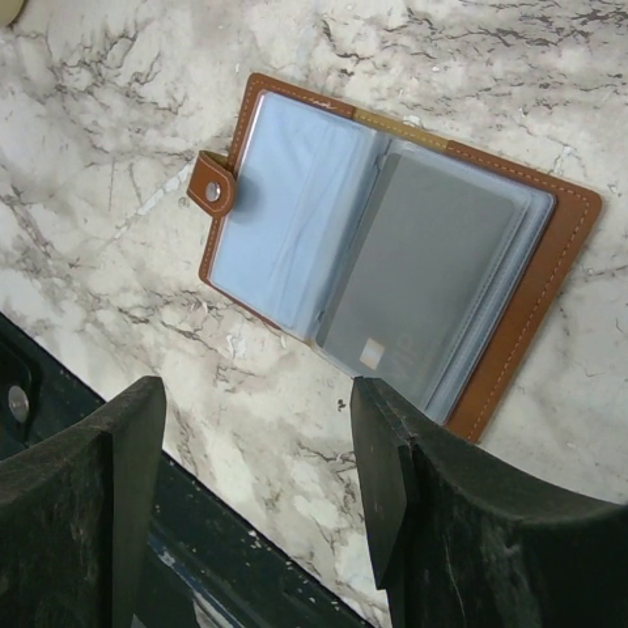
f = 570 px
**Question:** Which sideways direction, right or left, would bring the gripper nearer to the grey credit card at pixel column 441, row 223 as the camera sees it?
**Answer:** Right.

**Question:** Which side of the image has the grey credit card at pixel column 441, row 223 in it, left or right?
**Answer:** Right.

